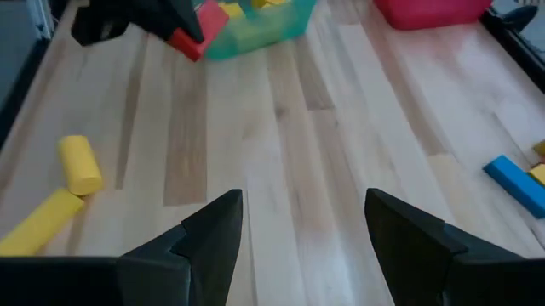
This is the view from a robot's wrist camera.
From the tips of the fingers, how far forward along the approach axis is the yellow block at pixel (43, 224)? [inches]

4.8 in

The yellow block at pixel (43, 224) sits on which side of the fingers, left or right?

Left

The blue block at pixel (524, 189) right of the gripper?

Yes

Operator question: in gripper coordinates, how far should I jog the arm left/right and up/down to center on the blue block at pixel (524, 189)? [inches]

Right 10.4 in / down 3.5 in

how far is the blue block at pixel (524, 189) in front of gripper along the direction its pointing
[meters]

0.175 m

